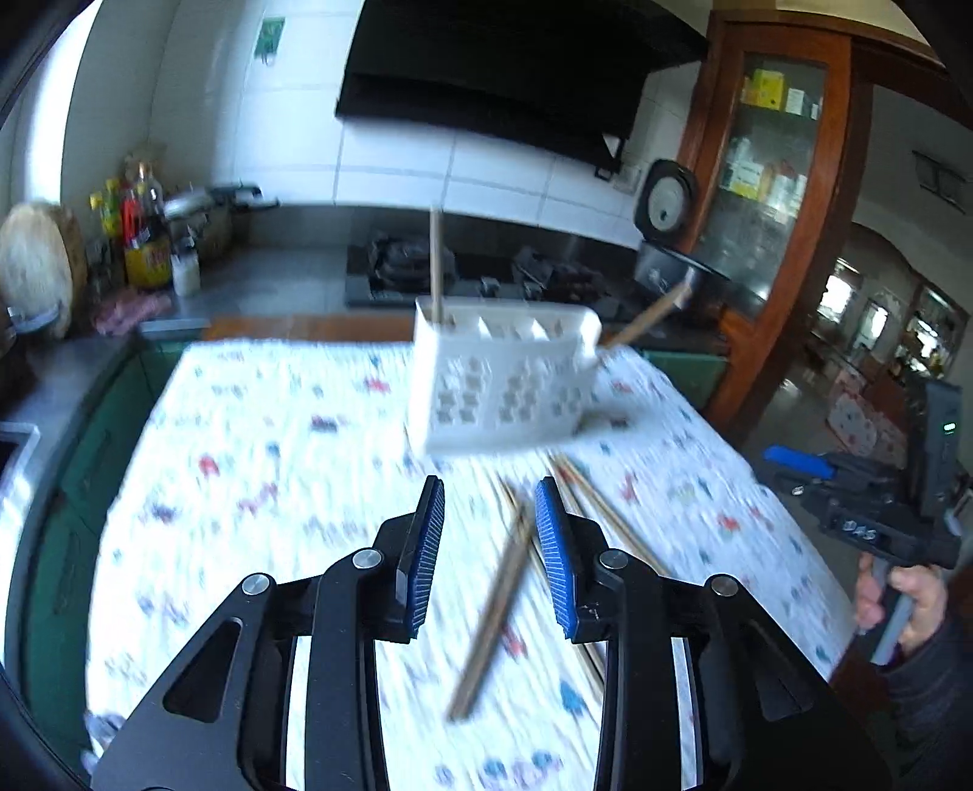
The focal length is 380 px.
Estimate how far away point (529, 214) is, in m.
1.152
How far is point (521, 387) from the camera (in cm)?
35.7
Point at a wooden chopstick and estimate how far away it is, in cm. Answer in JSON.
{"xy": [518, 545], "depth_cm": 30.5}
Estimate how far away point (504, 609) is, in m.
0.255
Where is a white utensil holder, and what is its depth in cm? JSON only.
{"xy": [505, 375], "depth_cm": 34.0}
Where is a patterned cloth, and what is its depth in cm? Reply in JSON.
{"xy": [272, 460], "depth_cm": 32.2}
